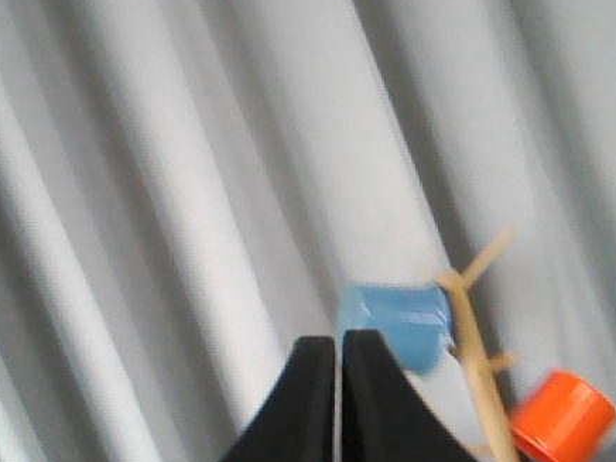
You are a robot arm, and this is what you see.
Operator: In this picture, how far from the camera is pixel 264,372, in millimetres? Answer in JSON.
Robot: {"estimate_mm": 606}
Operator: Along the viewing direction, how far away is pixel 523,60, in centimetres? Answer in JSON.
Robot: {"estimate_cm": 65}
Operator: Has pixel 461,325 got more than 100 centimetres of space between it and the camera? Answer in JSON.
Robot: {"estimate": false}
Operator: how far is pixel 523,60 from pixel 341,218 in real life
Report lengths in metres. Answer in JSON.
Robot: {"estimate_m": 0.23}
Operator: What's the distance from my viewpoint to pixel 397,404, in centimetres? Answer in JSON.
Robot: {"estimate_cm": 9}
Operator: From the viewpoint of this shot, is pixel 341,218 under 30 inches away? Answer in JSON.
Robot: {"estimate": true}
